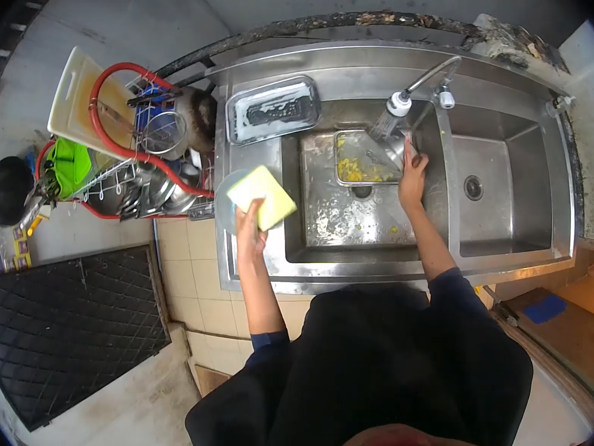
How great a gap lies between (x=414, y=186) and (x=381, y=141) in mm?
145

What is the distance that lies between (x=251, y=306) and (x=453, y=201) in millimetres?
618

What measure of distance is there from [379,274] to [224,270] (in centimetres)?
48.0

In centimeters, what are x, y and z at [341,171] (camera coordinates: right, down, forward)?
(17.9, -20.8, 91.5)

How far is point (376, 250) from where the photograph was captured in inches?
36.69

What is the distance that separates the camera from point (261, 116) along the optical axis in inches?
27.46

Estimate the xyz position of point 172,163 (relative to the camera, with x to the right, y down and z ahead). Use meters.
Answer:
(-0.475, -0.229, 0.779)

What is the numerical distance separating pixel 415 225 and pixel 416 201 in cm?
6.2

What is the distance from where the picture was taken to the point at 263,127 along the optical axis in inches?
27.36

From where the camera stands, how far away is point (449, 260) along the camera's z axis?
40.7cm

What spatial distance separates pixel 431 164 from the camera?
742mm

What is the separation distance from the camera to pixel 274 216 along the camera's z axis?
0.439m

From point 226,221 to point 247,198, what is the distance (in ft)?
0.824

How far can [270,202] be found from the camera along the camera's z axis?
1.414ft

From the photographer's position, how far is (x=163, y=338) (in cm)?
142.1

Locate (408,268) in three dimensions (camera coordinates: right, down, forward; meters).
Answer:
(0.328, 0.132, 0.620)

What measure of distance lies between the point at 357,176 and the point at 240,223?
2.042 feet

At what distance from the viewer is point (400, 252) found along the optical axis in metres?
0.902
